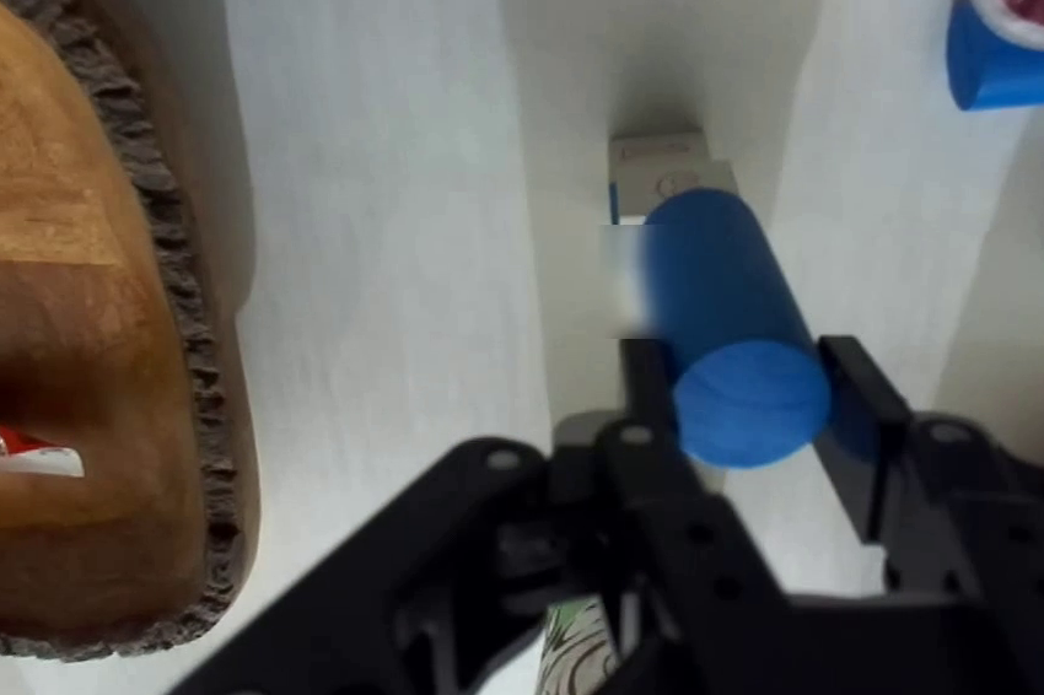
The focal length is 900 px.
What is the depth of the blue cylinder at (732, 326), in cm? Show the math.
Physical span: about 2.5 cm
Edge pixels: (665, 343), (798, 310)
Apparent span = sqrt((798 - 665)^2 + (343 - 310)^2) = 137 px
Depth = focal length * physical span / apparent span = 900 * 2.5 / 137 = 16.4 cm
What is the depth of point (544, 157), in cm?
27.0
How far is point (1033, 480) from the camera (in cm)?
12.5
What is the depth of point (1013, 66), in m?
0.223
